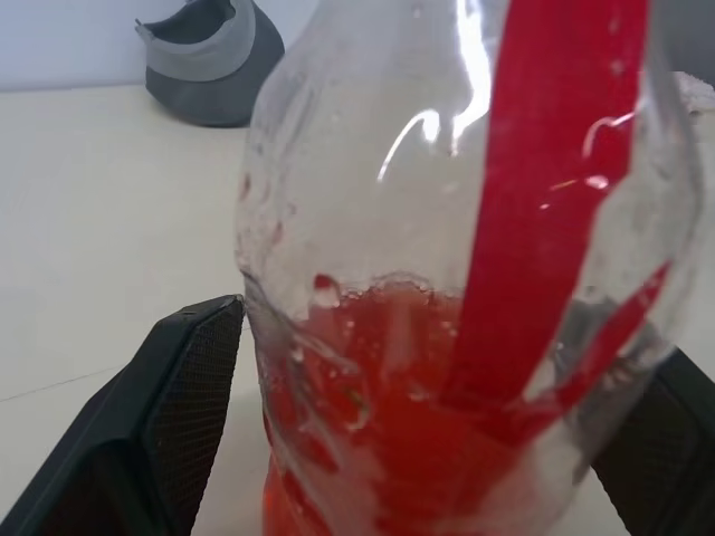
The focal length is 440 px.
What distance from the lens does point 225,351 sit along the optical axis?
87 millimetres

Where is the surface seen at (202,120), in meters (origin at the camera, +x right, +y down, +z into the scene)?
(-0.133, -0.126, 0.366)

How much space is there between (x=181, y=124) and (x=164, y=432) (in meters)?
0.379

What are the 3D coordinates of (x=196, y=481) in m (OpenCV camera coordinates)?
(-0.027, 0.035, 0.071)

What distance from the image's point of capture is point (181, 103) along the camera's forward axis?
365 mm

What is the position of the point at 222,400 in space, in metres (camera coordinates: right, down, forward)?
(-0.027, 0.025, 0.084)

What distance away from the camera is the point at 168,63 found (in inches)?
13.86

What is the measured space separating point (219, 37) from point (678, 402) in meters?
0.372

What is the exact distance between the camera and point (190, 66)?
0.341 meters

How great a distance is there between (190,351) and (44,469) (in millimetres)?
24

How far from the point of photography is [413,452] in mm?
60

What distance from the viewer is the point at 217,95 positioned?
13.64 inches

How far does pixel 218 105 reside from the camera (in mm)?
352

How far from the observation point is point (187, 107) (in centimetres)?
36.4

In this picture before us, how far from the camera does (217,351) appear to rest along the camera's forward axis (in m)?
0.082
